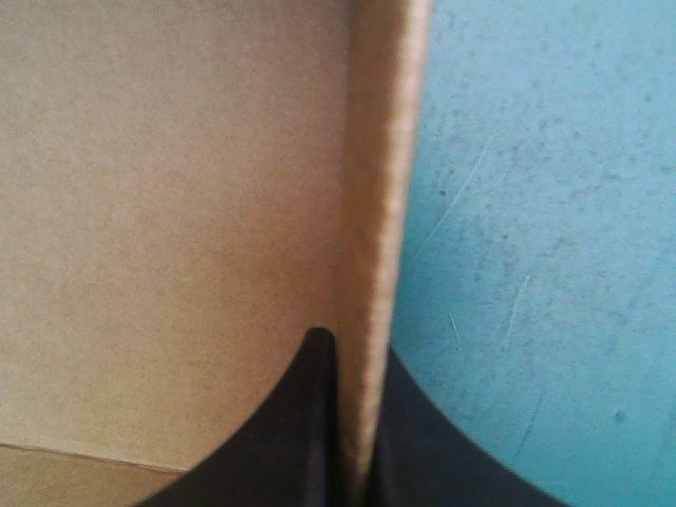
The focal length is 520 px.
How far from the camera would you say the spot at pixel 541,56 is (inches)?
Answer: 8.5 inches
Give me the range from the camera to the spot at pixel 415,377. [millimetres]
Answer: 228 millimetres
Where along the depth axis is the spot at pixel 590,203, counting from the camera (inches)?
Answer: 8.5 inches
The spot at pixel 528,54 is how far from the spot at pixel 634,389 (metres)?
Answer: 0.145 metres
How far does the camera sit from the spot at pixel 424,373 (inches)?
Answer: 8.9 inches
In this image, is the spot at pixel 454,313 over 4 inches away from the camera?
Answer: yes
